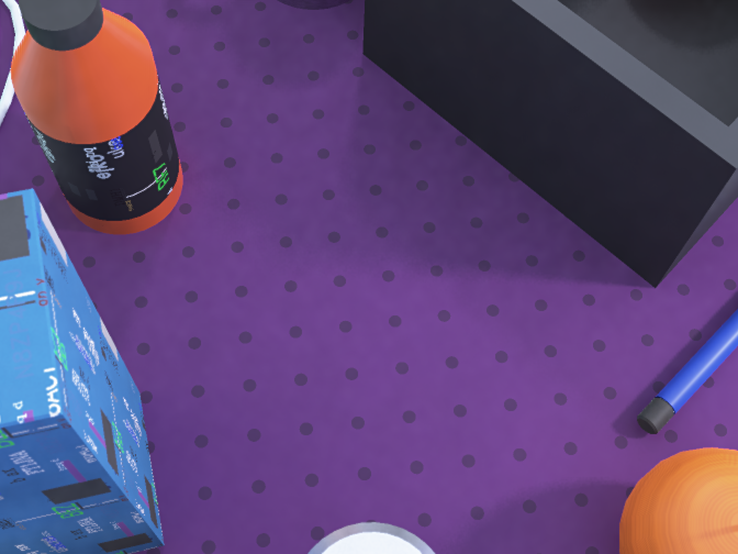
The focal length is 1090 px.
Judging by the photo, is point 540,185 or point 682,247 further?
point 540,185

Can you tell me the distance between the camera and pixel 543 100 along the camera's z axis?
0.498 meters

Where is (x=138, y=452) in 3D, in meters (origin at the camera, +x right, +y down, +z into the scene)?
(-0.097, 0.074, 0.461)

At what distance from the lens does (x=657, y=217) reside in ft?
1.631

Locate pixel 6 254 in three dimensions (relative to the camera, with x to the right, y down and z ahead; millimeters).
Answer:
(-106, -7, 320)

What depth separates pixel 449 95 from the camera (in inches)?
21.91

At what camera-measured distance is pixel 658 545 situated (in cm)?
43.1

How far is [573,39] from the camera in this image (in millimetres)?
456

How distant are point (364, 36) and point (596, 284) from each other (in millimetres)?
179

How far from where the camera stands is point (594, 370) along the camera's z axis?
524mm

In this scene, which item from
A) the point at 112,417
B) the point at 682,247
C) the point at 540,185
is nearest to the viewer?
the point at 112,417

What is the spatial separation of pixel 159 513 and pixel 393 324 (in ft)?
0.459

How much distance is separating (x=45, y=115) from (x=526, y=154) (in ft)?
0.754

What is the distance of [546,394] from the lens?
0.518 meters

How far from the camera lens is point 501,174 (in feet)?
1.857

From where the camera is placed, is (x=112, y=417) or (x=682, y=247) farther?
(x=682, y=247)
